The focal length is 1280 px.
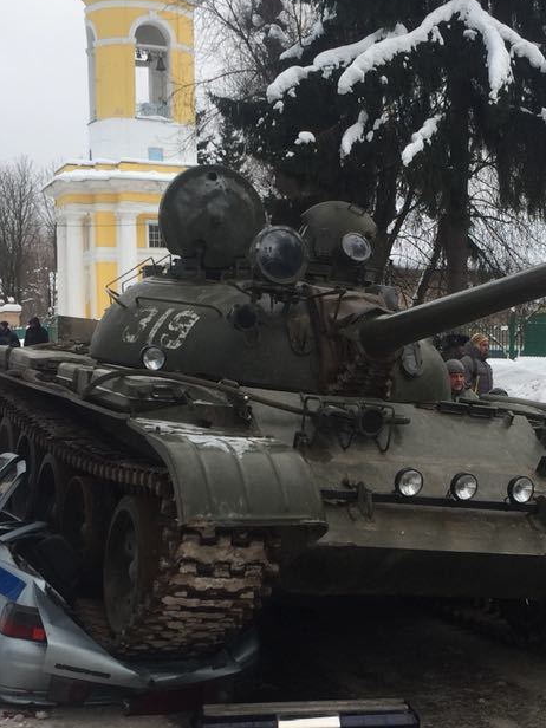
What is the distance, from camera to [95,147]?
45.5 metres

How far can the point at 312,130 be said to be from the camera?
60.1 feet

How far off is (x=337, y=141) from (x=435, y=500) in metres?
12.1

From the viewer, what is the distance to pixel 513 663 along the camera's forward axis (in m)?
7.48

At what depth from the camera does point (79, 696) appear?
6.17 metres

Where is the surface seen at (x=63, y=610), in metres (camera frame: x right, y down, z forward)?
(-1.03, 1.21, 6.26)

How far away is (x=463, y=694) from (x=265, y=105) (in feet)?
40.2

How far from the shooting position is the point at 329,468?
667cm

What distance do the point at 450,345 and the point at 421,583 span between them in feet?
25.4

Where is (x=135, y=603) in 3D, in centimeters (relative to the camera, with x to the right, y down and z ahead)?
(-69, 119, 634)

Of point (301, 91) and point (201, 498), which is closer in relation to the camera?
point (201, 498)

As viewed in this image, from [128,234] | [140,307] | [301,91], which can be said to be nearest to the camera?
[140,307]

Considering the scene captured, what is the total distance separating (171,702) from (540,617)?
101 inches

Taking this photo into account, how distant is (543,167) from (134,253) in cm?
2938

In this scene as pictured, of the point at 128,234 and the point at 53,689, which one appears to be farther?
the point at 128,234

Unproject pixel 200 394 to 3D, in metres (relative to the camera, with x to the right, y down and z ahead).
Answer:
(-0.39, 0.17, 6.93)

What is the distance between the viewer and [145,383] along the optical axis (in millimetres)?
6968

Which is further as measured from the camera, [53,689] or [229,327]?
[229,327]

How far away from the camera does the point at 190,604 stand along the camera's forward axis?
19.1 feet

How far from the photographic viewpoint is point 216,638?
616 centimetres

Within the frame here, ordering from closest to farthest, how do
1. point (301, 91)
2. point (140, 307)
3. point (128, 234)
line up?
point (140, 307) → point (301, 91) → point (128, 234)

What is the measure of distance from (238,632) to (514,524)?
1.60 m

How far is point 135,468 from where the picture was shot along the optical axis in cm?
634
